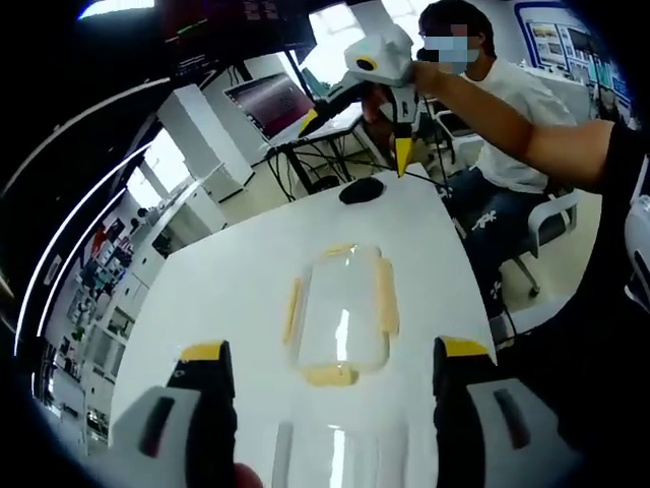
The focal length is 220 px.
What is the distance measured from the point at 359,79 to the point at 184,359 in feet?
1.13

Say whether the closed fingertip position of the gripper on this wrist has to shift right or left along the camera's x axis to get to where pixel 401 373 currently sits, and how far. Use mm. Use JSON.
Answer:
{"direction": "right", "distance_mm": 82}

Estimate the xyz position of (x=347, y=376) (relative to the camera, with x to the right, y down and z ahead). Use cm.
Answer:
(2.0, 15.4, 21.2)

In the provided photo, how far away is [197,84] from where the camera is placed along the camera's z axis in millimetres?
2980

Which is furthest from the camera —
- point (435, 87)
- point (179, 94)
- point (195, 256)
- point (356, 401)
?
point (179, 94)

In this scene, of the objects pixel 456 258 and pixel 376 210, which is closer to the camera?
pixel 456 258

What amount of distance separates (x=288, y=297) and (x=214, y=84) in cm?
521.4

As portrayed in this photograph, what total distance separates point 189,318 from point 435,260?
1.842 feet

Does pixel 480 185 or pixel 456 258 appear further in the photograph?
pixel 480 185

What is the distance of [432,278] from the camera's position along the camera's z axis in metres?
0.26

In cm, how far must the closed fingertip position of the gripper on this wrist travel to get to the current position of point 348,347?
14.8

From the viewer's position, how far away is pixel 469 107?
22.4 centimetres

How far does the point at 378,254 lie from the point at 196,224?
291.7cm

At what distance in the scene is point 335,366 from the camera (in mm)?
232

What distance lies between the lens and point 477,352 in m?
0.07

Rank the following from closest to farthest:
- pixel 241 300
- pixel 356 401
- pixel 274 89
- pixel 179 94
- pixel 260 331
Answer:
1. pixel 356 401
2. pixel 260 331
3. pixel 241 300
4. pixel 274 89
5. pixel 179 94

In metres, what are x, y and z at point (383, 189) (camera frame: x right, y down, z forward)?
(0.116, -0.117, 0.452)

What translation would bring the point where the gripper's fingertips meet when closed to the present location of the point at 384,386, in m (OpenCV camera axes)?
(0.063, 0.109, 0.070)

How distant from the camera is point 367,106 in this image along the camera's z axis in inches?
10.77

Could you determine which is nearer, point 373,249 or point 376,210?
point 373,249

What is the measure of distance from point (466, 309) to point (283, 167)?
3746mm

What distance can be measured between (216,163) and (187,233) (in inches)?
61.93

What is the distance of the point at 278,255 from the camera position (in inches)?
17.65

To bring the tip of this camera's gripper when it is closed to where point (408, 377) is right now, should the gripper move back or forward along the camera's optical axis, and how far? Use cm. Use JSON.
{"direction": "forward", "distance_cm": 6.5}

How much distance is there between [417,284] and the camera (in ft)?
0.88

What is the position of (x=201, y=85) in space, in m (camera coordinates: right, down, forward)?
(-2.853, -3.473, 3.129)

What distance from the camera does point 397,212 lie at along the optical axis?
15.05 inches
